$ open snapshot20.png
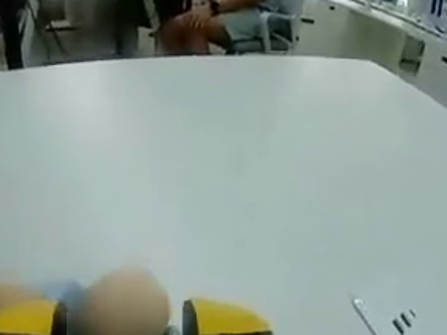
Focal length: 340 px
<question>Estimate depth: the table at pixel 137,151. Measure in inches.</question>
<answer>11.7 inches</answer>
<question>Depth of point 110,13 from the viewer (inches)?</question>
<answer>72.9 inches</answer>
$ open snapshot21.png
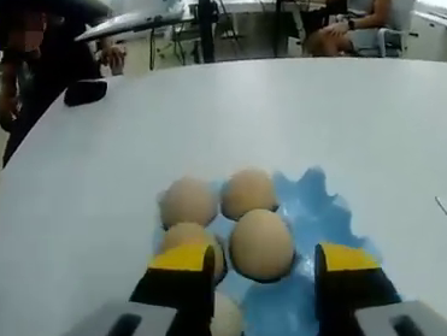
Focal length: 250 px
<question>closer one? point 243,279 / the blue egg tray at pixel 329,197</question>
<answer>point 243,279</answer>
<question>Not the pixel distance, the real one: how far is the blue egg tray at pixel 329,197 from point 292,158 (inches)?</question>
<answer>3.6 inches</answer>
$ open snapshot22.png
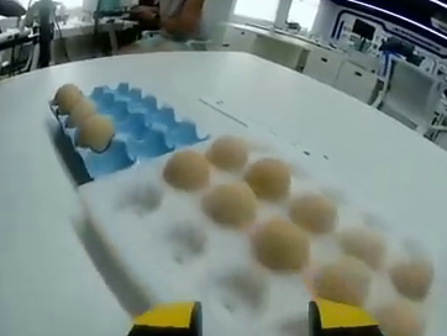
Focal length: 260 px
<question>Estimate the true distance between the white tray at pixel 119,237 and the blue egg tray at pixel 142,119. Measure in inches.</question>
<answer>7.0 inches</answer>
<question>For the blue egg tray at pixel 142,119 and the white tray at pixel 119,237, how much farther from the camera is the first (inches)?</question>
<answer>5.4 inches</answer>
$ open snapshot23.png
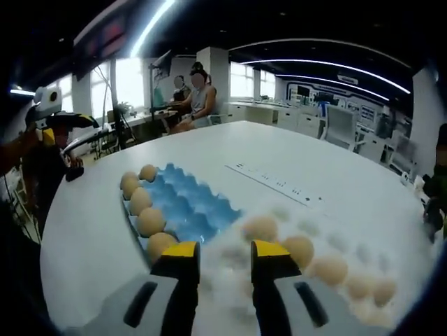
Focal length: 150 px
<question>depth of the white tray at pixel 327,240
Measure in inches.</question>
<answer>5.8 inches</answer>
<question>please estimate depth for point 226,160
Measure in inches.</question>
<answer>17.2 inches</answer>
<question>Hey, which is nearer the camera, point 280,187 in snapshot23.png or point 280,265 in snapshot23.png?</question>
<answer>point 280,265 in snapshot23.png</answer>
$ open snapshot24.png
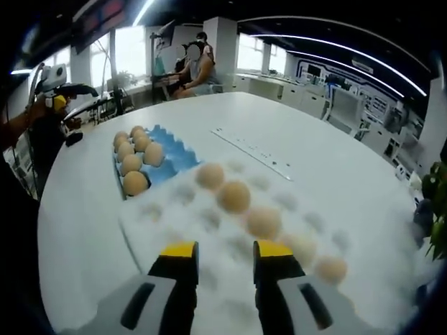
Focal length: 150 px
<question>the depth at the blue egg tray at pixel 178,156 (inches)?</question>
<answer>11.4 inches</answer>
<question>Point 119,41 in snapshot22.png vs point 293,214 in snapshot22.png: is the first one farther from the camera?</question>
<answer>yes</answer>
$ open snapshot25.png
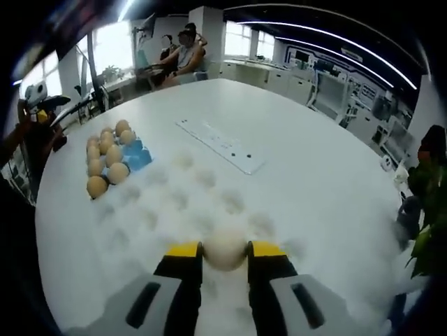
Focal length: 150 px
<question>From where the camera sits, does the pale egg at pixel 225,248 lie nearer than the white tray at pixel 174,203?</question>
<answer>yes</answer>
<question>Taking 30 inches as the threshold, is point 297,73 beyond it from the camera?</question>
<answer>yes</answer>
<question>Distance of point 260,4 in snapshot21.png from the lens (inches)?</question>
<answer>63.8 inches</answer>
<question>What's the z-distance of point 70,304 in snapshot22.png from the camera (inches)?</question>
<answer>5.6 inches</answer>
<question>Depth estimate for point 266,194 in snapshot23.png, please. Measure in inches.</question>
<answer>11.4 inches</answer>
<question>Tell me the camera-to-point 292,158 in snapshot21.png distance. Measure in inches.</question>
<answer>11.0 inches</answer>
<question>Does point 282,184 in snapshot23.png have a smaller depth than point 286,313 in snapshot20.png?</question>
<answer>no</answer>
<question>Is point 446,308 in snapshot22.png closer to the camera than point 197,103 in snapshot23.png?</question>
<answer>yes</answer>
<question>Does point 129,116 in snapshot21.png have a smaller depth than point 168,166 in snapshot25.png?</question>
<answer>no</answer>
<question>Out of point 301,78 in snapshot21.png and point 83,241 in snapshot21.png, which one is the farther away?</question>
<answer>point 301,78 in snapshot21.png</answer>
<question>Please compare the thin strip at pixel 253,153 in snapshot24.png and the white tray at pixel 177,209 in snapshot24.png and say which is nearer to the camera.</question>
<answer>the white tray</answer>
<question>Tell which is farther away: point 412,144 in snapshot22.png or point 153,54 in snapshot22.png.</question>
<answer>point 153,54 in snapshot22.png</answer>
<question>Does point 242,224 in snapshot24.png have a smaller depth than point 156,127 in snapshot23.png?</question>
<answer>yes</answer>
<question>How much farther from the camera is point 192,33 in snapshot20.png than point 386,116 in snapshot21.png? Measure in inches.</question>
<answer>51.6 inches</answer>
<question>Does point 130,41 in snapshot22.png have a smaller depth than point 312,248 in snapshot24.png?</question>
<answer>no</answer>
